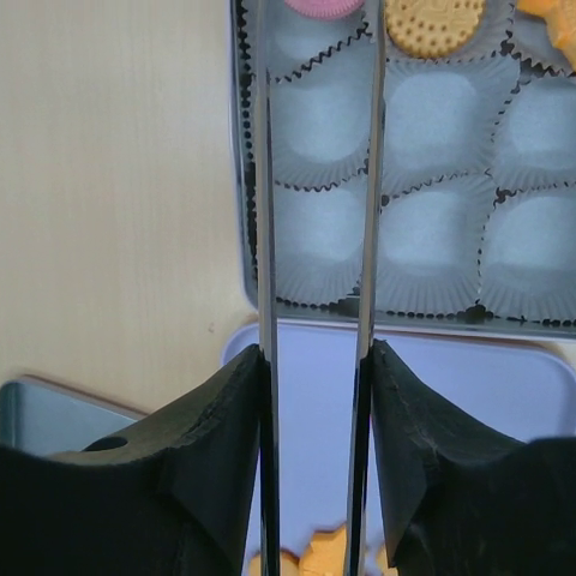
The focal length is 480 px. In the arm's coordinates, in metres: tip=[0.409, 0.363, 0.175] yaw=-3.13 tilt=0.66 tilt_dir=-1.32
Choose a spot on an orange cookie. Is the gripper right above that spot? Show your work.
Orange cookie: at (430, 29)
Spot straight below the gripper: (361, 280)
Gap right in the picture ≈ 0.032 m
Gap up in the picture ≈ 0.118 m
Picture right, in the arm's axes = (cos(yaw), sin(yaw)) = (cos(-3.13), sin(-3.13)) = (-1.000, -0.012)
Picture up, in the arm's axes = (-sin(yaw), cos(yaw)) = (0.012, -1.000)
Move = gap right × picture right + gap up × picture up = 0.032 × (-1.000, -0.012) + 0.118 × (0.012, -1.000) = (-0.031, -0.118) m
New position = tip + move = (0.409, 0.363) + (-0.031, -0.118) = (0.378, 0.245) m
Length of the move = √((-0.031)² + (-0.118)²) = 0.122 m
Lined up (within 0.02 m)? 0.122 ≥ 0.02, so no
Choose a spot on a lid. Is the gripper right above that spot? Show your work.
Lid: at (522, 390)
Spot straight below the gripper: (361, 280)
Gap right in the picture ≈ 0.093 m
Gap up in the picture ≈ -0.071 m
Picture right, in the arm's axes = (cos(yaw), sin(yaw)) = (cos(-3.13), sin(-3.13)) = (-1.000, -0.012)
Picture up, in the arm's axes = (-sin(yaw), cos(yaw)) = (0.012, -1.000)
Move = gap right × picture right + gap up × picture up = 0.093 × (-1.000, -0.012) + (-0.071) × (0.012, -1.000) = (-0.094, 0.070) m
New position = tip + move = (0.409, 0.363) + (-0.094, 0.070) = (0.315, 0.433) m
Length of the move = √((-0.094)² + 0.070²) = 0.117 m
Lined up (within 0.02 m)? 0.117 ≥ 0.02, so no
